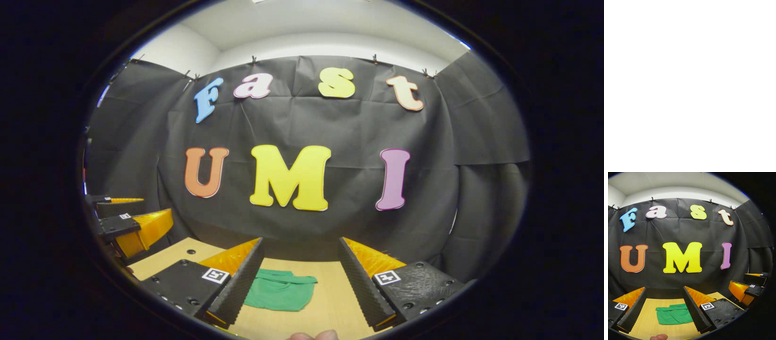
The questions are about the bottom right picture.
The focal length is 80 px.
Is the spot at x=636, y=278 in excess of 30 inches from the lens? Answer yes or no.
no
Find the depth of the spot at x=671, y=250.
About 51.6 centimeters.
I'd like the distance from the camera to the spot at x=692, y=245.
About 56.8 centimeters.
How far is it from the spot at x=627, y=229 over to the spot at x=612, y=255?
~28.5 centimeters
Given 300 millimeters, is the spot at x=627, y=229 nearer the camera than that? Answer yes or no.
no
